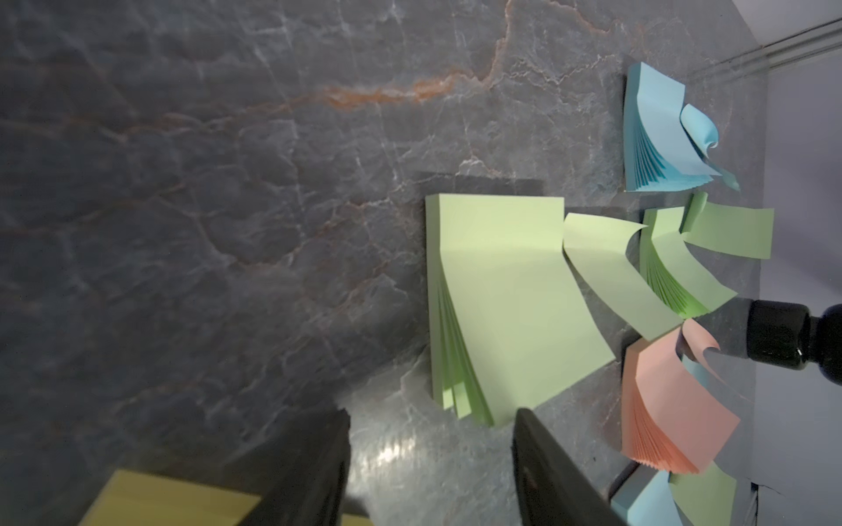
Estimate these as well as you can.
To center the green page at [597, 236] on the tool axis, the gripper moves 10.2 centimetres to the right and 2.1 centimetres up.
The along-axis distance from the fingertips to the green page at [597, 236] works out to 9.9 centimetres.
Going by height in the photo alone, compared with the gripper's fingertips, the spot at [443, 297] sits higher.
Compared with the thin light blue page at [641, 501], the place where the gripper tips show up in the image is higher.
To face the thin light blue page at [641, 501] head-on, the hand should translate 15.1 centimetres to the right and 14.5 centimetres down.
